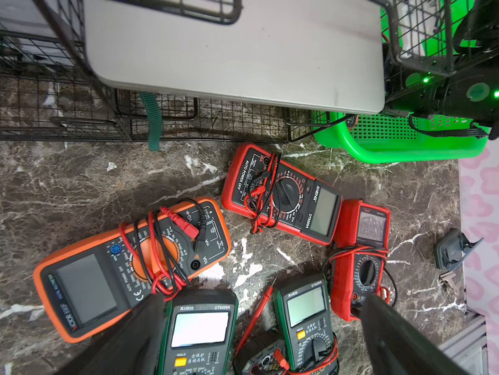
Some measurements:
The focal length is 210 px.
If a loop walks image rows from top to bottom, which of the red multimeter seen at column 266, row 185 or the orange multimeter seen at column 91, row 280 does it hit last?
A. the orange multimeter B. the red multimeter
A
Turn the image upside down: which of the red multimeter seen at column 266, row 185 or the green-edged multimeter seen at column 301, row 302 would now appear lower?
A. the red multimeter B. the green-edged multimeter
A
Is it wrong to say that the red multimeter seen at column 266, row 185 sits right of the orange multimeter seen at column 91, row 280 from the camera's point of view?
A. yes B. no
B
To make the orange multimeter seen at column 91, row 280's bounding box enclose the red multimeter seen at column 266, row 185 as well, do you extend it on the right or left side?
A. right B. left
A
